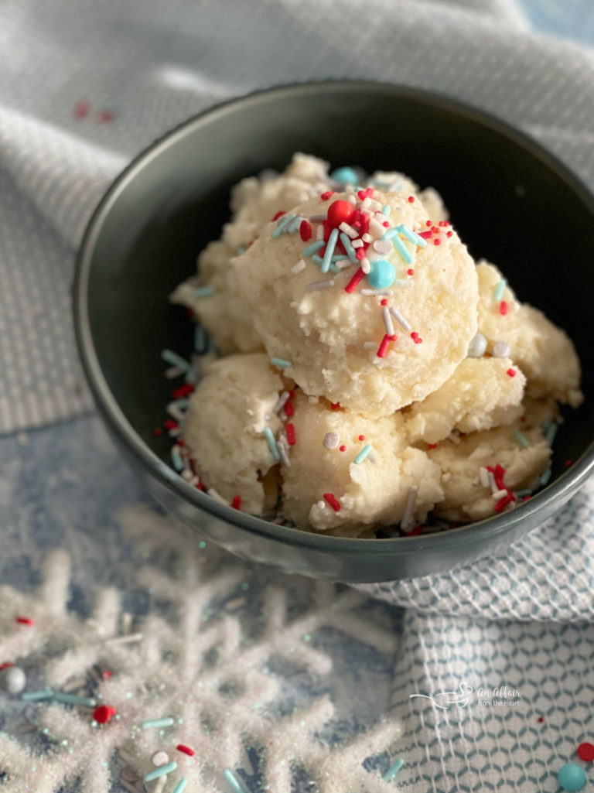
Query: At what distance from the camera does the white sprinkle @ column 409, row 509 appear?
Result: Roughly 30.0 cm.
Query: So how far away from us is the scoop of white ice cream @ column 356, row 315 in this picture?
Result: Roughly 28.4 cm.
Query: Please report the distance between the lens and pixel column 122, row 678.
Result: Roughly 32.1 cm.
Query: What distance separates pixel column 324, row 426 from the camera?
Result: Roughly 29.7 cm.
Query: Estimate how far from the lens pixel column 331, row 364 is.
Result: Roughly 28.9 cm.
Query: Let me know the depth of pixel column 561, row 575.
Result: Roughly 31.5 cm.
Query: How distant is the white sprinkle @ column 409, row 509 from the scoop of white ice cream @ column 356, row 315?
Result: Roughly 5.0 cm.
